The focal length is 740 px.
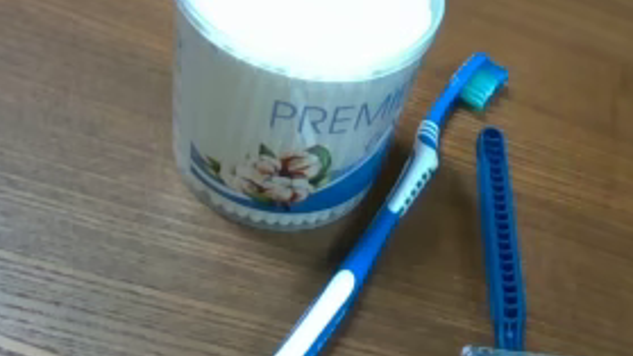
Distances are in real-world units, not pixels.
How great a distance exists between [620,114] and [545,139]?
49 millimetres

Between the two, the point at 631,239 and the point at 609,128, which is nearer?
the point at 631,239

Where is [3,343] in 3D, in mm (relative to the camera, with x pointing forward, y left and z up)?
(223, 87, -47)

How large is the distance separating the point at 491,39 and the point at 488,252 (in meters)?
0.127

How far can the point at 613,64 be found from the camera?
35.2cm

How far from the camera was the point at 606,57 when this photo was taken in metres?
0.354

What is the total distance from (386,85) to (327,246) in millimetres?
71

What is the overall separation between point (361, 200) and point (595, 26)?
184mm

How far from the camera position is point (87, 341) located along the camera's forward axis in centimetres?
22.6

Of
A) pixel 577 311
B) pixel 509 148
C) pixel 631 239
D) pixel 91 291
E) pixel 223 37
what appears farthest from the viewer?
pixel 509 148

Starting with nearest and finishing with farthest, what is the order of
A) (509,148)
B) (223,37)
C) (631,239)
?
(223,37) → (631,239) → (509,148)

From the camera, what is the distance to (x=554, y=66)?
34.3cm

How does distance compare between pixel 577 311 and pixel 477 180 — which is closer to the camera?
pixel 577 311

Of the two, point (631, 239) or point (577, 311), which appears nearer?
point (577, 311)

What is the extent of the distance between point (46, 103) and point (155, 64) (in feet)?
0.140

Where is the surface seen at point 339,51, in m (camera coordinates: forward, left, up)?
(0.206, -0.007, 0.035)

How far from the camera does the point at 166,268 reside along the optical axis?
0.803 feet

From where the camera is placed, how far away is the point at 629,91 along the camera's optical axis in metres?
0.340

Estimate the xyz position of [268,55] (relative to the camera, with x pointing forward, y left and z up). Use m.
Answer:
(0.199, 0.012, 0.032)

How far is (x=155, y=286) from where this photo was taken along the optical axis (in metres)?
0.240

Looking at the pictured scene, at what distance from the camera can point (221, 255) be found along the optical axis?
251 millimetres

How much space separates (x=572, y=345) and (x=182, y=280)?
0.134m

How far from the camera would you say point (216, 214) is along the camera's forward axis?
0.261 m
